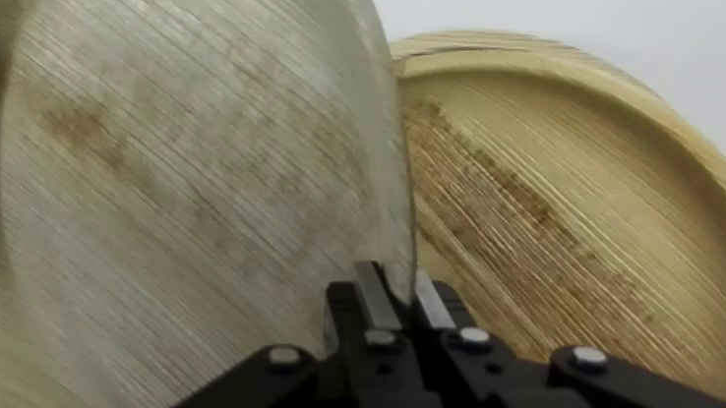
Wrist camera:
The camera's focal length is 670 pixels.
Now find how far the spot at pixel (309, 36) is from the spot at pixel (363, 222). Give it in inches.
About 2.2 in, straight-line.
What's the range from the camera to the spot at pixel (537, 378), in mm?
Somewhere near 122 mm.
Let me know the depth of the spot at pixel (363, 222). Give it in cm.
The spot at pixel (363, 222) sits about 19.5 cm away.
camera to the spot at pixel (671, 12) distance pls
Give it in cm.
Approximately 29.9 cm.
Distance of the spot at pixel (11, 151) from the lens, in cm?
25.1 cm or so.
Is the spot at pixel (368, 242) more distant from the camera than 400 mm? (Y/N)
N
